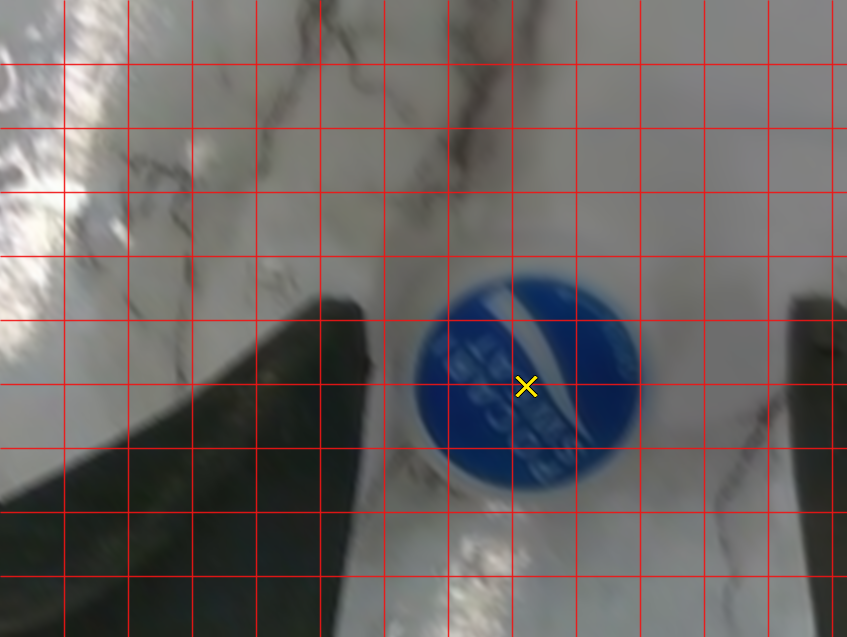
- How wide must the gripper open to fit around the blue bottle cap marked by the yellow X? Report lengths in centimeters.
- Approximately 2.5 centimetres.
